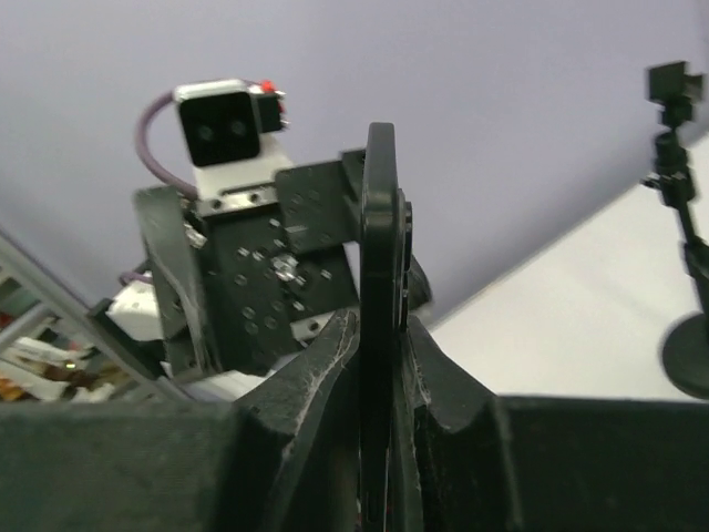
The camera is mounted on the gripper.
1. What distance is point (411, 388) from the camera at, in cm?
I'd say 8.9cm.
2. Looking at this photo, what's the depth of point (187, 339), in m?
Point (187, 339) sits about 0.241m away.
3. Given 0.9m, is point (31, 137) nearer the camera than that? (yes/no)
yes
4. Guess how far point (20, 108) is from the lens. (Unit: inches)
24.7in, roughly.
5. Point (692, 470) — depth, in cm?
Point (692, 470) sits about 3.0cm away.
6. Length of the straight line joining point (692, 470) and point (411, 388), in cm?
It comes to 6.1cm.
